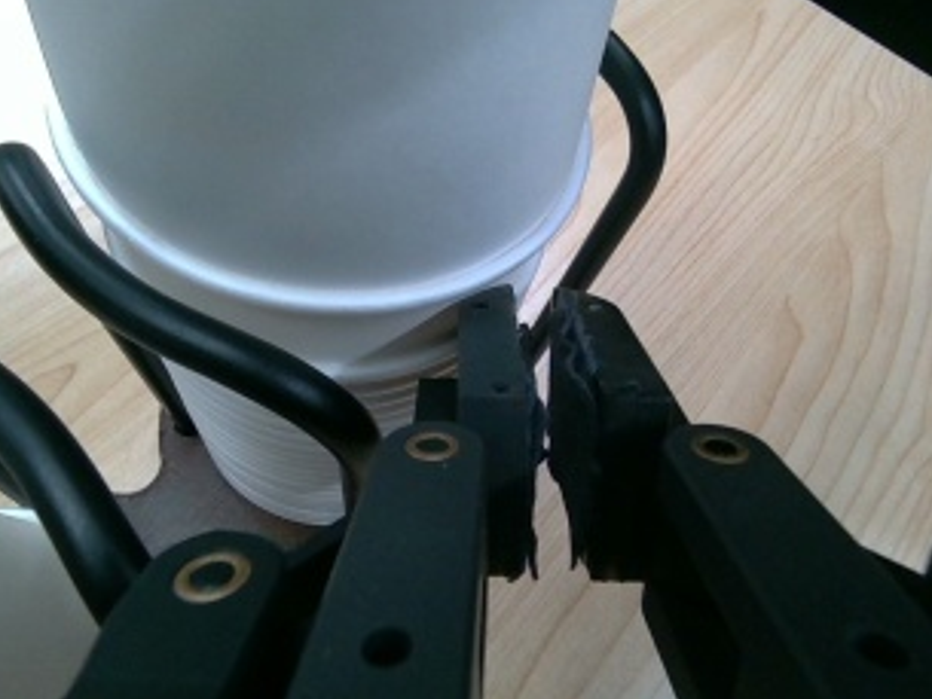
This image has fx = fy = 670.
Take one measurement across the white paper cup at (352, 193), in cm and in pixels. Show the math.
Actual size ≈ 6.2 cm
Opposite edges: (84, 193), (576, 193)
Size in the image = 576 − 84 = 492 px
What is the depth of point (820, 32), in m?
0.360
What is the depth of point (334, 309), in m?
0.079
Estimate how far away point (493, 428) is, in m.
0.075
